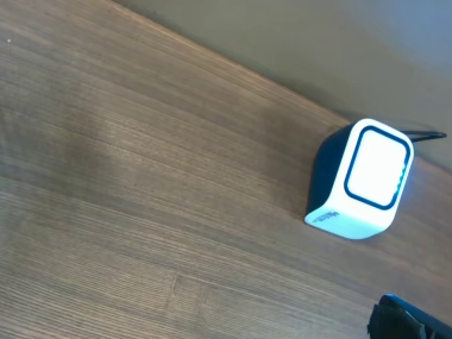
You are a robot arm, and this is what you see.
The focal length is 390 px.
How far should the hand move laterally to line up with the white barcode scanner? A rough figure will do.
Best guess: 199 millimetres to the right.
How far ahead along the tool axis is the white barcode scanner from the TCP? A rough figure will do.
It's 320 millimetres.
